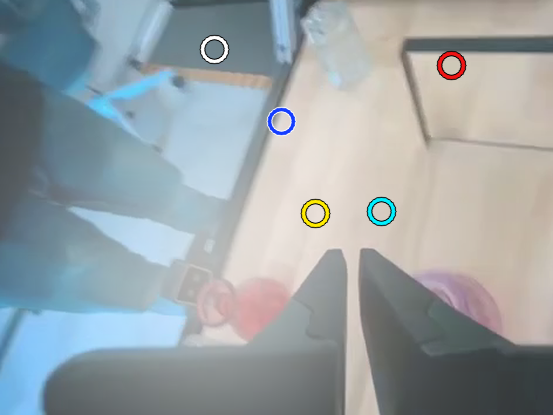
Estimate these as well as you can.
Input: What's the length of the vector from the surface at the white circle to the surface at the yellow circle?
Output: 1417 mm.
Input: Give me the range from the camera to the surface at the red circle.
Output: 407 mm.
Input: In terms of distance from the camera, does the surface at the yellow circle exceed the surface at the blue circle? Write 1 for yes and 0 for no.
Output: 0
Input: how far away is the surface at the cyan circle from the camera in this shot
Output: 395 mm.
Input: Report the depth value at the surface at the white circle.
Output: 1638 mm.
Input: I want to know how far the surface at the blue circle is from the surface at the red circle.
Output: 216 mm.
